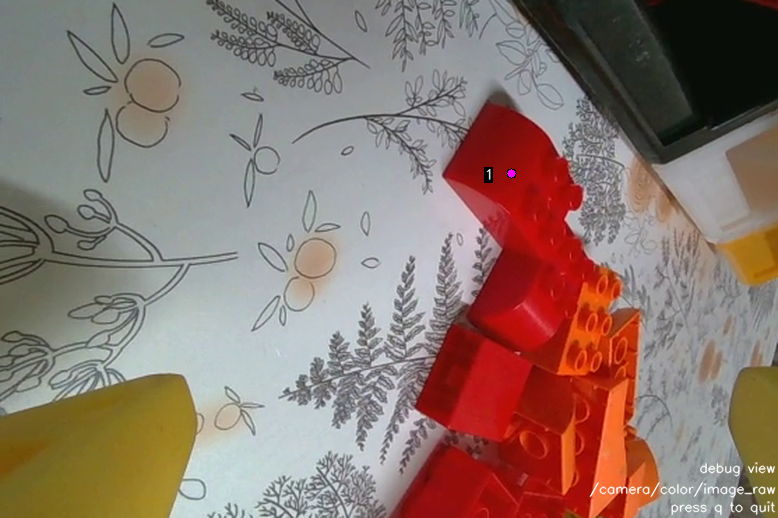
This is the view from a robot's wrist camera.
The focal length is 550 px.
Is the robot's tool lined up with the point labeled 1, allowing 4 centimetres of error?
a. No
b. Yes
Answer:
b.
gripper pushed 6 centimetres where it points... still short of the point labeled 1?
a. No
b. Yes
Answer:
b.
